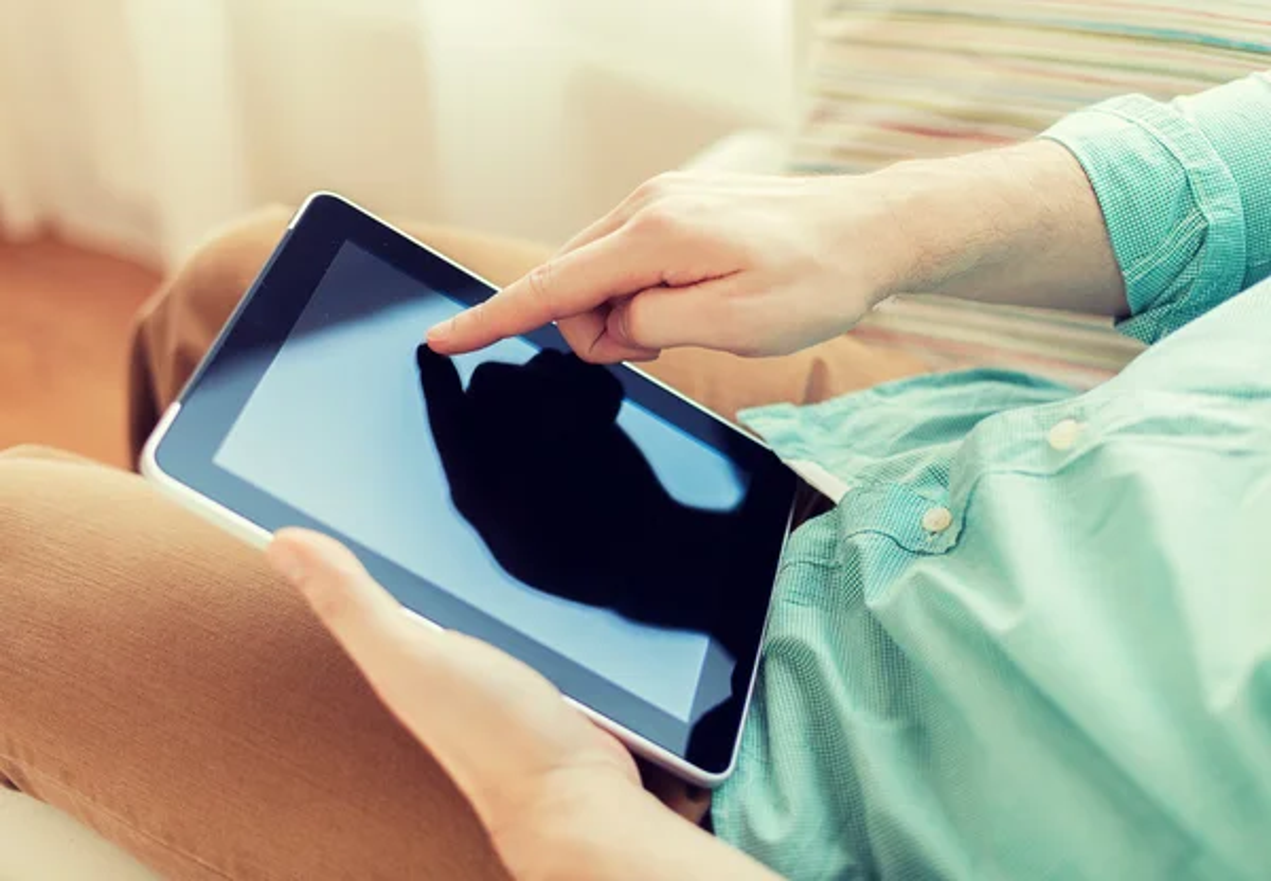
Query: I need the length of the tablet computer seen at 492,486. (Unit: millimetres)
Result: 230 mm.
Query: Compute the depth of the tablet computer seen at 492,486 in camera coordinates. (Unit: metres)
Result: 0.676 m.
